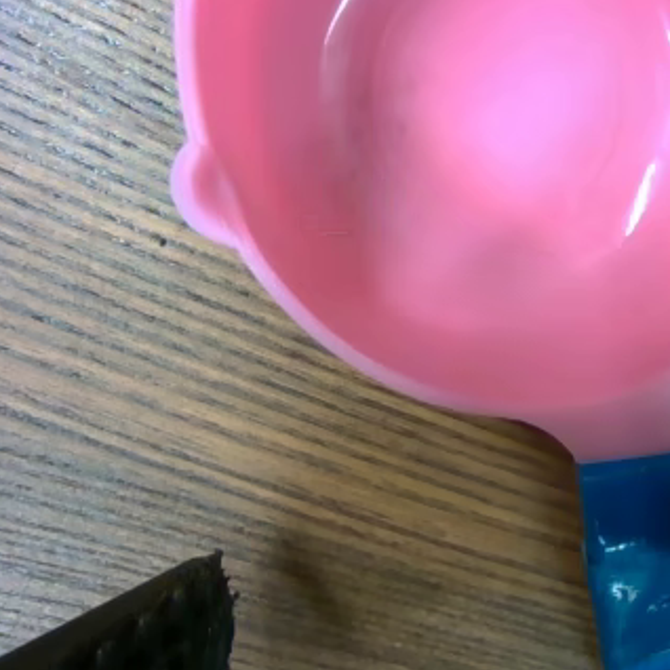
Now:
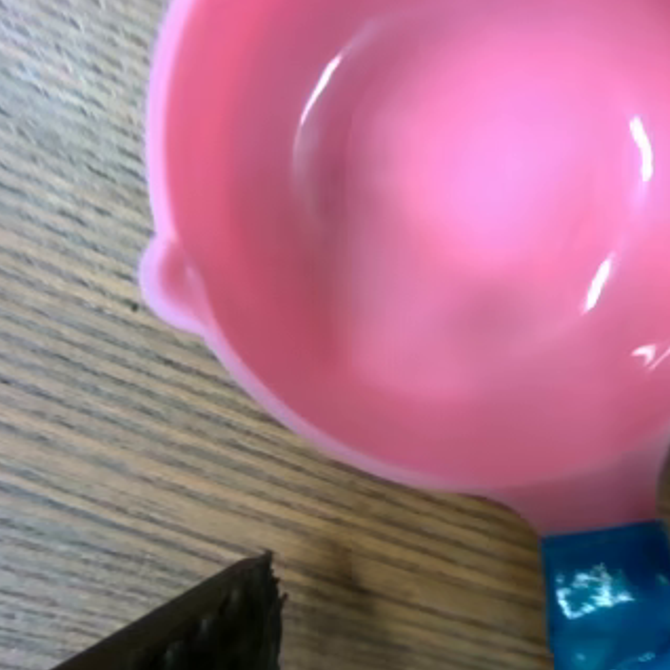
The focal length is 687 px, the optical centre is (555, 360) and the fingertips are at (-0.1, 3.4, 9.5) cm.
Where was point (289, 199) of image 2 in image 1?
[318, 121]
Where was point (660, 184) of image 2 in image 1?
out of view
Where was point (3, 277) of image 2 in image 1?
[31, 211]
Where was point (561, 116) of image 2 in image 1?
[594, 35]
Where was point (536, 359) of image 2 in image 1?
[569, 290]
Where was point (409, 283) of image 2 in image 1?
[440, 212]
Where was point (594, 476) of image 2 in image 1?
[633, 402]
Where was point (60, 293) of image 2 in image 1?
[88, 228]
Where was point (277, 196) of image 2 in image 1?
[306, 116]
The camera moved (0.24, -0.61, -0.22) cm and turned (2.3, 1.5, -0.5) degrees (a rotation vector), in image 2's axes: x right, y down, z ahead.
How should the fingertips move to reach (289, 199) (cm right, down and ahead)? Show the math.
In image 1: (318, 121)
Lens distortion: small
Corrected for the turn = (318, 121) rotated by (-2.3, -1.5, 0.5) degrees = (303, 147)
Shift in y = 147 - 199 = -52 px
Pixels from centre = 147 - 360 = -213 px
Depth = (focal length * move down - pixels from centre * move ahead) / shift = (687 * (-0.61) - (-213) * (-0.22)) / (-52) = (-419.07 - 46.86) / (-52) = -465.93 / (-52) = 9.0 cm
Right of the camera = (x - centre x) * depth / focal length = (289 - 555) * 9.0 / 687 = -3.5 cm
Down from the camera = (y - centre y) * depth / focal length = (199 - 360) * 9.0 / 687 = -2.1 cm
From the fingertips = (right, down, depth) - fingertips = (-3.5, -2.1, 9.0) - (-0.1, 3.4, 9.5) = (-3.4, -5.5, -0.5) cm
If I closed now, would that point be between the fingertips? no
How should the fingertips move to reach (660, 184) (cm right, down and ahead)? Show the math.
In image 1: out of view, so can't triangulate
Depth by eye ~ 10.1 cm
Right of the camera = (x - centre x) * depth / focal length = (660 - 555) * 10.1 / 687 = 1.5 cm
Down from the camera = (y - centre y) * depth / focal length = (184 - 360) * 10.1 / 687 = -2.6 cm
From the fingertips = (right, down, depth) - fingertips = (1.5, -2.6, 10.1) - (-0.1, 3.4, 9.5) = (1.6, -6.0, 0.6) cm
If I closed now, would that point be between the fingertips? no
